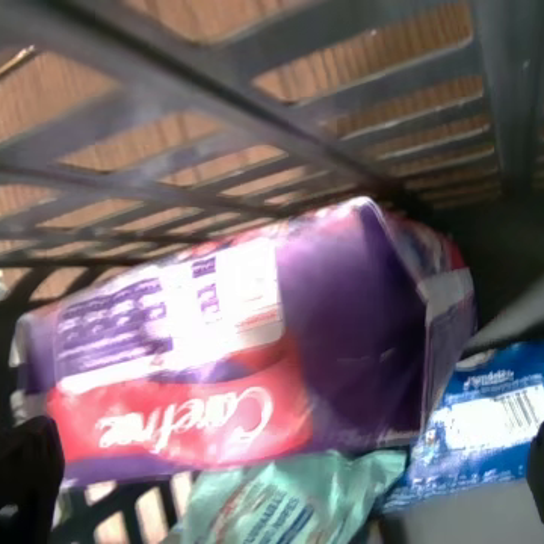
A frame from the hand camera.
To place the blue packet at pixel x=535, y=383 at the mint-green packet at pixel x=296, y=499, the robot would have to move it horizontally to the left in the image.
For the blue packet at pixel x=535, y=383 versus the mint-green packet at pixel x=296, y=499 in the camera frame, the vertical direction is up.
